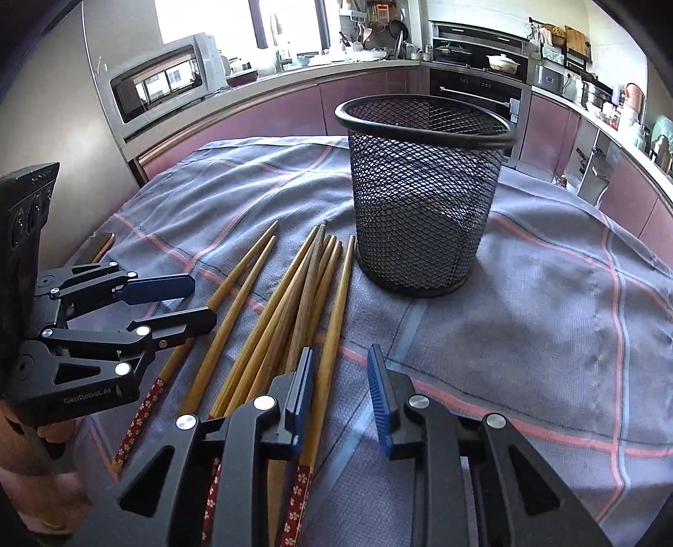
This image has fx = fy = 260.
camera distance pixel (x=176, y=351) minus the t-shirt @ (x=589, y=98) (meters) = Not in this picture
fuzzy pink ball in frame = No
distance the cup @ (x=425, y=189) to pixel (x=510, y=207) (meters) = 0.15
